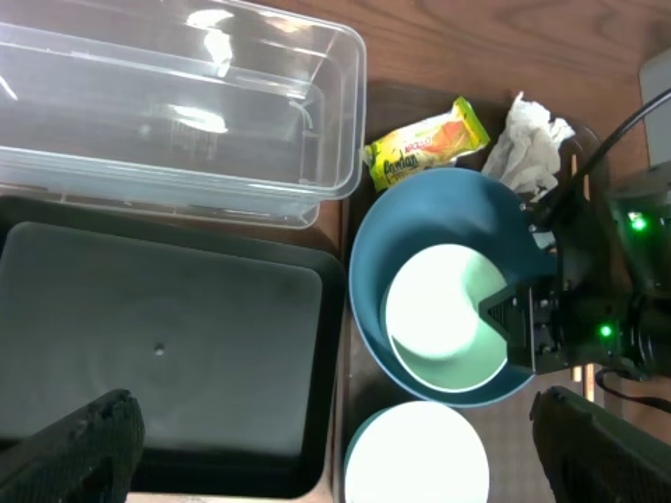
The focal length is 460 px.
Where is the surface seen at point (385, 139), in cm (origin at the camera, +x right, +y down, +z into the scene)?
(4.6, -10.4, 42.0)

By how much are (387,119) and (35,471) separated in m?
0.420

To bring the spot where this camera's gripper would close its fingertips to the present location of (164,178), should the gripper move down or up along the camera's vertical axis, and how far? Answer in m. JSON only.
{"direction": "up", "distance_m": 0.082}

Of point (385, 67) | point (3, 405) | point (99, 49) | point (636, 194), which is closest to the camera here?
point (636, 194)

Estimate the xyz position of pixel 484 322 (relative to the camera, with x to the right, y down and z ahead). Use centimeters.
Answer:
(12.6, 6.0, 38.4)

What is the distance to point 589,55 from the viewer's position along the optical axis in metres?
0.533

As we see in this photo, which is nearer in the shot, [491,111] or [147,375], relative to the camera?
[147,375]

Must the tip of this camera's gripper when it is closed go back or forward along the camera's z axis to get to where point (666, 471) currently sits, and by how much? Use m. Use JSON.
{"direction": "back", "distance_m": 0.036}

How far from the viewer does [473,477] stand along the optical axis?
36.6 cm

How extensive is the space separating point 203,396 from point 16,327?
5.71 inches

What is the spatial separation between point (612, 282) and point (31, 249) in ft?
1.343

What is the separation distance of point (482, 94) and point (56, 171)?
0.404 metres

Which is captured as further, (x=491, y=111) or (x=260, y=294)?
(x=491, y=111)

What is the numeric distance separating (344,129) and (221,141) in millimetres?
117

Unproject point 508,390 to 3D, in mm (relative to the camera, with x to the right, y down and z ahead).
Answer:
(141, 114, 371)

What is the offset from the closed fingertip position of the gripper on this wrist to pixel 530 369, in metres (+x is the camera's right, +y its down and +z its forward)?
(0.134, 0.047, 0.214)

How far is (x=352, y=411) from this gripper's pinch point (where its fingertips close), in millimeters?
308

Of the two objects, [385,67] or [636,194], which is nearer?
[636,194]

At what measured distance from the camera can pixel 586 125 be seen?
1.663ft

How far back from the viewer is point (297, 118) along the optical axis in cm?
41.5

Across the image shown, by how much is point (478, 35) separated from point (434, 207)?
0.221 metres

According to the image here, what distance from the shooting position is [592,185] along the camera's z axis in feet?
1.626

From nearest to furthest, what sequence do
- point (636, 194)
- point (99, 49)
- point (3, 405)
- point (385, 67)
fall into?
point (636, 194)
point (3, 405)
point (99, 49)
point (385, 67)

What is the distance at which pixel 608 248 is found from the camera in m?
0.291

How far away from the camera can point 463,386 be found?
372 millimetres

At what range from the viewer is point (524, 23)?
0.515 m

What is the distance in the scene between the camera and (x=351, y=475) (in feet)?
1.160
